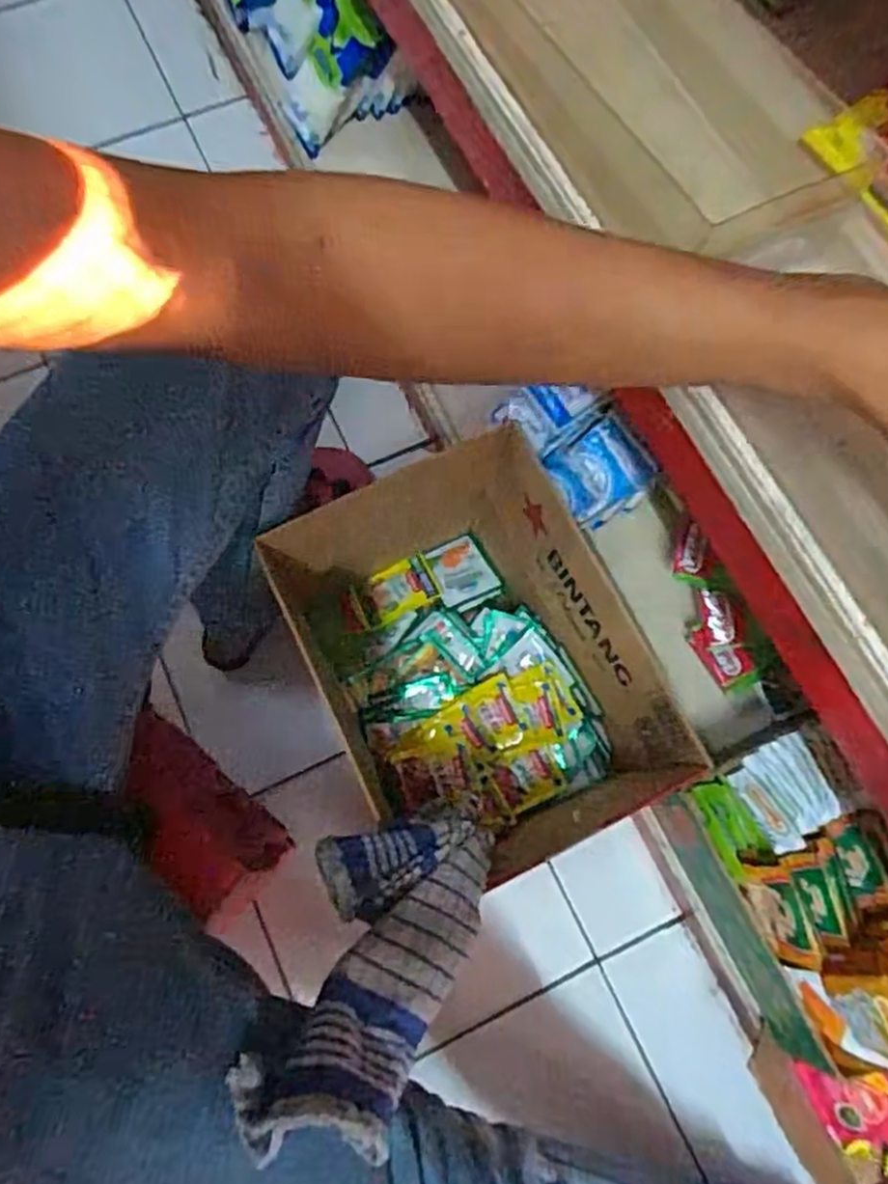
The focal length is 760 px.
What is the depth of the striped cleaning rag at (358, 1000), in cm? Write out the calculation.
Edges: (407, 819), (274, 1159)
Actual size ≈ 23.8 cm
Apparent size = √((407 − 274)² + (1159 − 819)²) = 365 px
Depth = focal length × actual size ÷ apparent size = 760 × 23.8 ÷ 365 = 49.6 cm
